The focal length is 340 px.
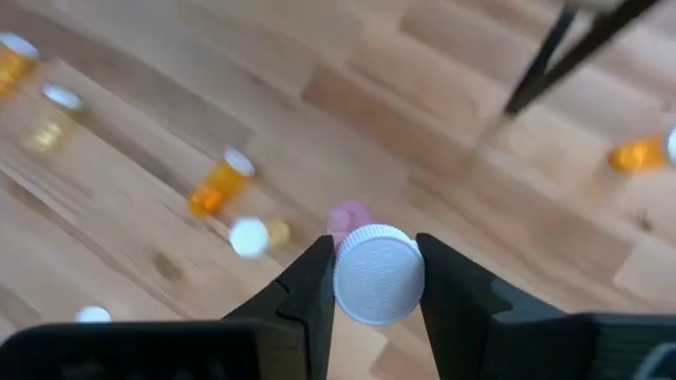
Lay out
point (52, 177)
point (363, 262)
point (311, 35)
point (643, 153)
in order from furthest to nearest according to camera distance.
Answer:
point (52, 177), point (311, 35), point (643, 153), point (363, 262)

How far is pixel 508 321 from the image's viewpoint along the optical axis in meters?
0.057

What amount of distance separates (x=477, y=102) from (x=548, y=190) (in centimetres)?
8.9

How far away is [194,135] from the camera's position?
31.9cm

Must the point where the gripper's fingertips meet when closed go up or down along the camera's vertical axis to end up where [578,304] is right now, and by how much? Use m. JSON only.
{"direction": "down", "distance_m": 0.069}

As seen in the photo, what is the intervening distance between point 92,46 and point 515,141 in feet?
1.361

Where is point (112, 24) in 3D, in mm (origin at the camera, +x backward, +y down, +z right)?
(-341, -167, -235)

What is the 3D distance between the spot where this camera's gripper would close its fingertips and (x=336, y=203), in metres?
0.185

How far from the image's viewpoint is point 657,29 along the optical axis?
26.0 cm

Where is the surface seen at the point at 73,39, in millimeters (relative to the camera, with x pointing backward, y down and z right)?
(-349, -155, -280)

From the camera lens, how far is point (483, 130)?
277mm

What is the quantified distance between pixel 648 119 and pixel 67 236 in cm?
52.5

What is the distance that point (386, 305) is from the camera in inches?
3.62

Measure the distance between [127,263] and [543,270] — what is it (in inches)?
14.49

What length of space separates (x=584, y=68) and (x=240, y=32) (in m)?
0.295

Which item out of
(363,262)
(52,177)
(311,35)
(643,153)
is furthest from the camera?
(52,177)

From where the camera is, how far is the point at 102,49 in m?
0.342

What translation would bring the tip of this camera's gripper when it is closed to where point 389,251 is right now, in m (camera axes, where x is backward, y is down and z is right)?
(0.019, -0.002, 0.001)

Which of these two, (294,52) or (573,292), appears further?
(294,52)

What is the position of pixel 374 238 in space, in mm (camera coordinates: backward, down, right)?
(-90, 13, 8)

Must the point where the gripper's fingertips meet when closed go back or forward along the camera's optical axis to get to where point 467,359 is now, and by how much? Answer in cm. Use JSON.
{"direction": "back", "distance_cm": 4.2}

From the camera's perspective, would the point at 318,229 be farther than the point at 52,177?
No

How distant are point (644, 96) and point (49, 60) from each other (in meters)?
0.550

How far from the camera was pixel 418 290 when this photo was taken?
3.62 inches

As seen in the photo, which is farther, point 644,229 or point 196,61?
point 196,61

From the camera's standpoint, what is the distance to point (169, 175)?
0.321 m

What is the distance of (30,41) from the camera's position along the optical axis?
35.8 centimetres
